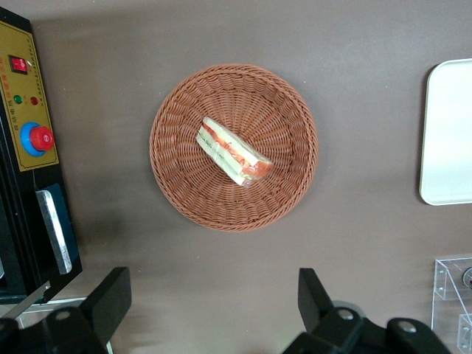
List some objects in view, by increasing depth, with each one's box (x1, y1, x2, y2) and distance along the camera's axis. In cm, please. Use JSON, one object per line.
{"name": "wrapped sandwich", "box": [196, 117, 274, 187], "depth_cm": 44.0}
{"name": "black machine", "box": [0, 7, 82, 304], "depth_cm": 47.6}
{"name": "brown wicker basket", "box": [150, 64, 318, 232], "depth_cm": 51.5}
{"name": "white tray", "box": [420, 59, 472, 205], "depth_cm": 54.4}
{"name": "clear acrylic box", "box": [431, 258, 472, 354], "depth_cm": 62.4}

